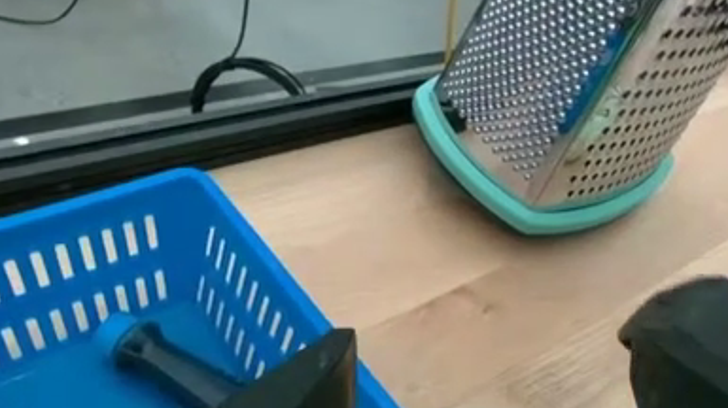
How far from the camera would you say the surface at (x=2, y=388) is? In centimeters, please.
21.1 cm
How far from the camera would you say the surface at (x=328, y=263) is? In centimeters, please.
27.9 cm
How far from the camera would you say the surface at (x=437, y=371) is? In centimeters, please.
24.7 cm
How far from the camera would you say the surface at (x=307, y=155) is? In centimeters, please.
33.0 cm
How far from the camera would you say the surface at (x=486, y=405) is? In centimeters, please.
23.9 cm
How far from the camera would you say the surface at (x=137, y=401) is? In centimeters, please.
21.6 cm
